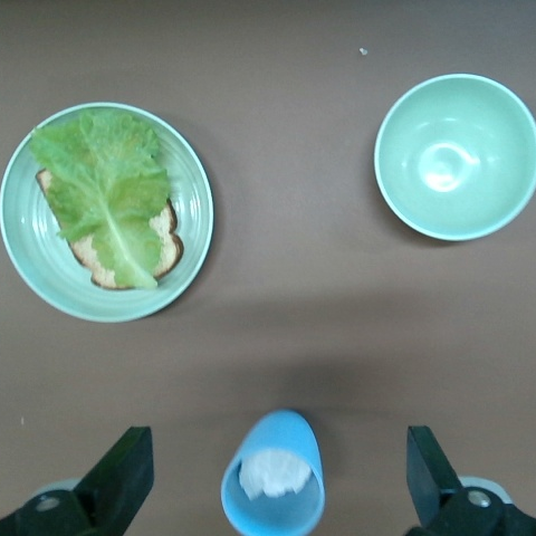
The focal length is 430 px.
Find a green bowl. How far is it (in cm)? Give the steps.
Location: (457, 147)
Opposite edges: (458, 74), (458, 239)
Size in the image = 239 - 74 = 165 px
Actual size: about 13.5 cm
Depth = focal length * actual size / size in the image = 430 * 13.5 / 165 = 35.2 cm
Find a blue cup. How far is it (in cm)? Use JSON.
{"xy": [290, 514], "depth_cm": 36.5}
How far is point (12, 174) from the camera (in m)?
0.40
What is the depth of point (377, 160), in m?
0.36
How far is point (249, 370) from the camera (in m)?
0.43
